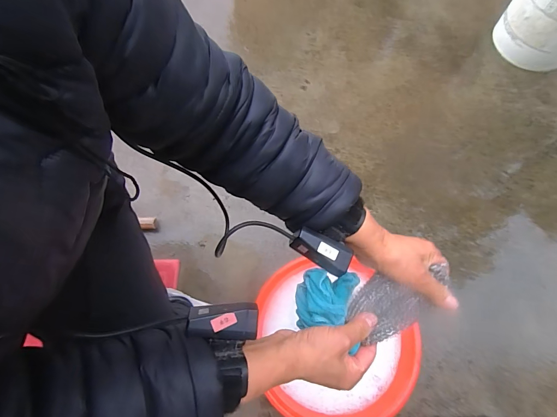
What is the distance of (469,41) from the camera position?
1167mm

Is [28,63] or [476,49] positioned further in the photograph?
[476,49]

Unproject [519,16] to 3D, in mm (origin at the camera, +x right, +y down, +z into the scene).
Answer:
(763, -611, 1040)

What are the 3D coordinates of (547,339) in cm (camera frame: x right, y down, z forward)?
(65.3, 31.7, 79.4)

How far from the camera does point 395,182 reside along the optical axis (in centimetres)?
97.9

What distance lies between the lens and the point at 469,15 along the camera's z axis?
3.996ft

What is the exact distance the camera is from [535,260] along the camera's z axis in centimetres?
88.9

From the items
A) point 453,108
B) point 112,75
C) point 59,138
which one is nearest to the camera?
point 59,138

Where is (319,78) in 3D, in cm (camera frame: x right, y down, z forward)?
(13.6, -43.4, 109.6)

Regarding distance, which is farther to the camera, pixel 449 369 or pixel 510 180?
pixel 510 180

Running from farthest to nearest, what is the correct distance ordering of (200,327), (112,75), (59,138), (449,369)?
1. (449,369)
2. (200,327)
3. (112,75)
4. (59,138)

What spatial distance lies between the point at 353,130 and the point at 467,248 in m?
0.478

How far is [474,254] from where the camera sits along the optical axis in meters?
0.886

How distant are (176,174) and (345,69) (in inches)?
26.51

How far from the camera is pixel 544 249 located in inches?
35.35

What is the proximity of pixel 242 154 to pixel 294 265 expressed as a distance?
474 millimetres

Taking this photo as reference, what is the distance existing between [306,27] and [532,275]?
107.4cm

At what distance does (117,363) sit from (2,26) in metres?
0.259

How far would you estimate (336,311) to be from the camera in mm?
359

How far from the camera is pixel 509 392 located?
0.768m

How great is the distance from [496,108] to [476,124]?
90mm

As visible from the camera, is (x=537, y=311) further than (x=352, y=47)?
No

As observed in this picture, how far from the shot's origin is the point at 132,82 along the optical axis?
0.726 ft
